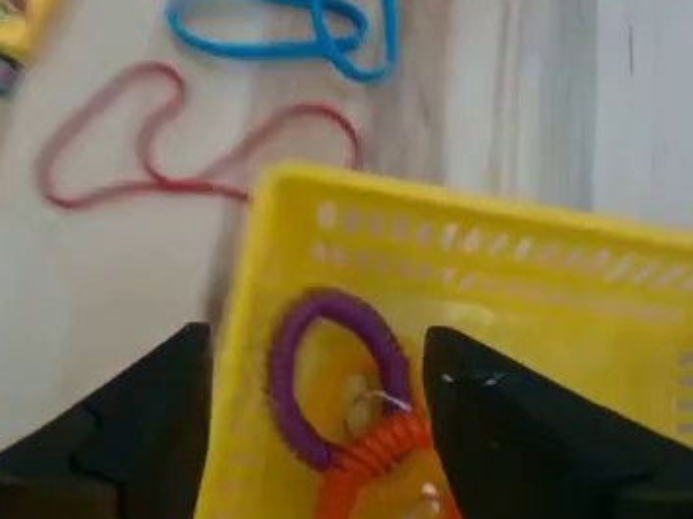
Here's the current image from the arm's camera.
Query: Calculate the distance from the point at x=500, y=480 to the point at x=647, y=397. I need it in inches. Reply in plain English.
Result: About 6.2 inches apart.
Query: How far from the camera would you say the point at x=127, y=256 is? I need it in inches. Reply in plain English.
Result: Somewhere near 8.4 inches.
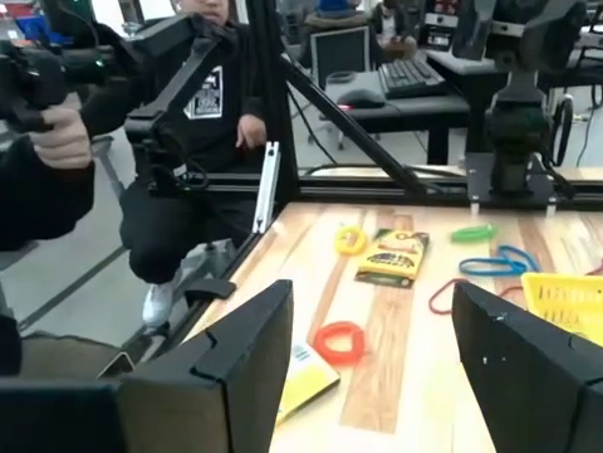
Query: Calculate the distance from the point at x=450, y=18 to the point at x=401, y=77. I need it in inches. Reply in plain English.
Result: About 31.4 inches apart.
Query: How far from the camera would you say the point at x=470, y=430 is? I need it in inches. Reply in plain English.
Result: Somewhere near 12.0 inches.
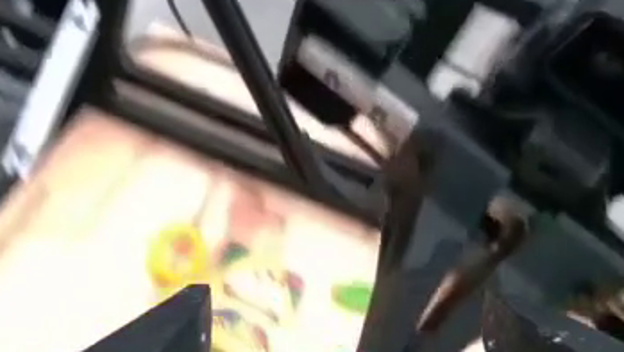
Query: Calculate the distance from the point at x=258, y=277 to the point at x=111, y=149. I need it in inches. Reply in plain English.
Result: About 7.2 inches apart.
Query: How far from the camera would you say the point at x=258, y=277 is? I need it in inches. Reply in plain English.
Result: Somewhere near 18.4 inches.
